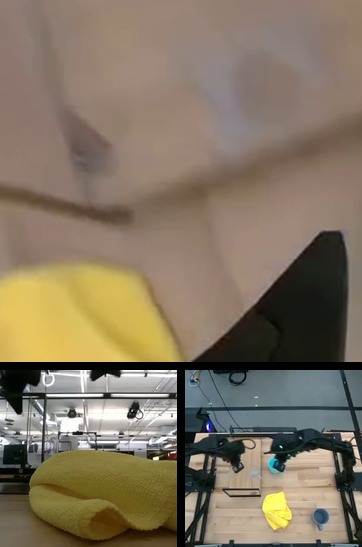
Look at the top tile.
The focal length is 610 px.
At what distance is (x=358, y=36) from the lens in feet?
1.20

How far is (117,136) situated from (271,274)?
0.13 m

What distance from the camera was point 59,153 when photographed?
45.0cm

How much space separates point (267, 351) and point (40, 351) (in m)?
0.36

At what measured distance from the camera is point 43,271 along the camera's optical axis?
41.8 cm

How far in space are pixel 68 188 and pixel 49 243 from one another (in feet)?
0.13

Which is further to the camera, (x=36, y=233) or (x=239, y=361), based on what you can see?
(x=36, y=233)

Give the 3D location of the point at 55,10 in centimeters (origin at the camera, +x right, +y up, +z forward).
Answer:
(-7.9, 11.2, 41.9)

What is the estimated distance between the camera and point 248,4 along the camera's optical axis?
1.267 ft

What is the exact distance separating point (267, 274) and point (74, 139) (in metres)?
0.15

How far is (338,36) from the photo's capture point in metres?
0.37

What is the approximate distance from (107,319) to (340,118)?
7.43 inches

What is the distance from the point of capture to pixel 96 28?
16.15 inches

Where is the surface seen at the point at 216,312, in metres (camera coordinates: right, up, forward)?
(0.025, -0.086, 0.407)

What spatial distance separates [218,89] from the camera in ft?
1.26

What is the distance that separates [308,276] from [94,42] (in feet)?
1.14

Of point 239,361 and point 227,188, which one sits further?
point 227,188

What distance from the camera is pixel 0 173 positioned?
18.05 inches

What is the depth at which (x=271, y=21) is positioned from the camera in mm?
381

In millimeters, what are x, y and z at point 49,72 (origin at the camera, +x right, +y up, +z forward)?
(-81, 71, 415)
